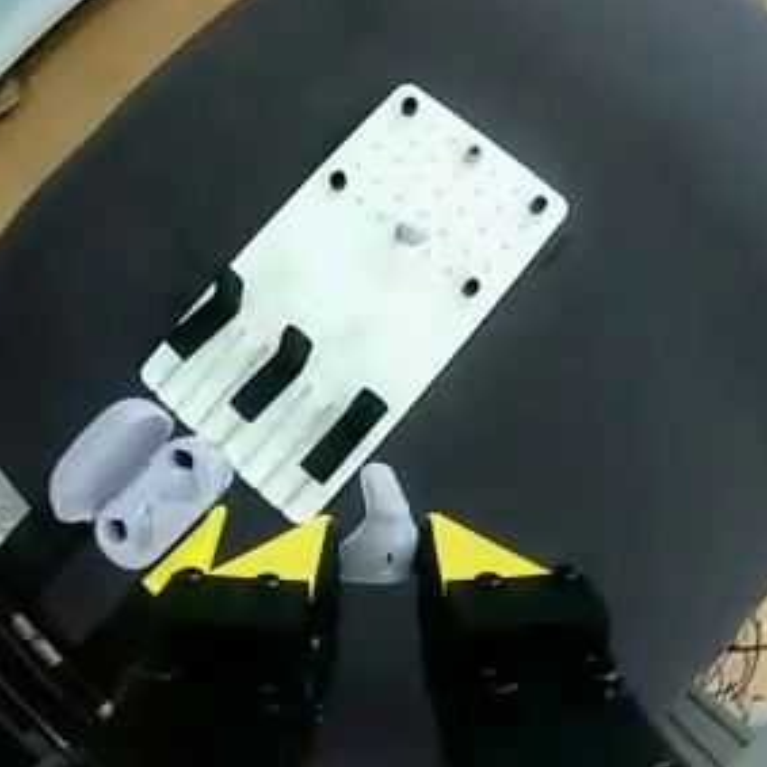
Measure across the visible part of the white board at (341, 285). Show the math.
True size: about 15.7 cm
Opposite edges: (270, 223), (440, 371)
Size in the image = sqrt((440 - 270)^2 + (371 - 223)^2) = 225 px
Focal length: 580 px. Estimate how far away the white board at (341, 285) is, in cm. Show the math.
Distance from the camera = focal length * true size / size in the image = 580 * 15.7 / 225 = 40.5 cm
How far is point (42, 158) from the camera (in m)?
1.18
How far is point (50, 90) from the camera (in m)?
1.21
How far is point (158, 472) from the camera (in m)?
0.16
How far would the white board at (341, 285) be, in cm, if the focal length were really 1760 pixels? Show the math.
Distance from the camera = focal length * true size / size in the image = 1760 * 15.7 / 225 = 122.8 cm
